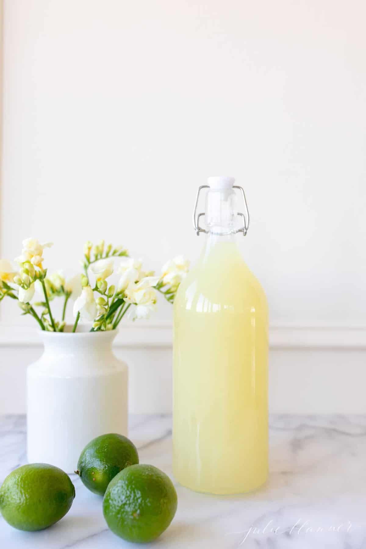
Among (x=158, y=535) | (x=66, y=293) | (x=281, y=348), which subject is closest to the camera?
(x=158, y=535)

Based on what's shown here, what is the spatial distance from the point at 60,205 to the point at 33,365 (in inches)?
16.1

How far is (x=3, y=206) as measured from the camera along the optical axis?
108cm

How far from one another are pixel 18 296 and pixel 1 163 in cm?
43

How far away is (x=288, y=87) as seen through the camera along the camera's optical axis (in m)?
1.07

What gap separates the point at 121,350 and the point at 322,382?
44 centimetres

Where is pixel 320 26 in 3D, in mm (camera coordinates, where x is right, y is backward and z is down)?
(294, -1063, -533)

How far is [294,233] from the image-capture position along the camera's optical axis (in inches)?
42.3

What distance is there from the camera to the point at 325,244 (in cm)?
108

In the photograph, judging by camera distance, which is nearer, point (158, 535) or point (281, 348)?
point (158, 535)

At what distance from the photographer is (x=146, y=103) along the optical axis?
108cm

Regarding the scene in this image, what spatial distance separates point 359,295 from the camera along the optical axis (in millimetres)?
1076

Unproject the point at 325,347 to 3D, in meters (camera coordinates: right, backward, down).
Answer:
(0.31, -1.06, 0.16)

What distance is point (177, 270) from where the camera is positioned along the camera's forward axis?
0.85m

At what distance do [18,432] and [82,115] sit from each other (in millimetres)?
669

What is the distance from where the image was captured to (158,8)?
1.07 meters

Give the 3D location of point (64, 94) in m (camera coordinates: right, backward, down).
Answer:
(-0.26, -1.08, -0.39)

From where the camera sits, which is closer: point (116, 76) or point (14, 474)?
point (14, 474)

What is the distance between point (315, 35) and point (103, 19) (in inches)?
18.1

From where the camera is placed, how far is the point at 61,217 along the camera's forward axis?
108cm

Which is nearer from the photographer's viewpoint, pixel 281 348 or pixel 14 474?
pixel 14 474

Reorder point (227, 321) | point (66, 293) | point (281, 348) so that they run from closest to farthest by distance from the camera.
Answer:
1. point (227, 321)
2. point (66, 293)
3. point (281, 348)

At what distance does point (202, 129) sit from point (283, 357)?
0.53 m
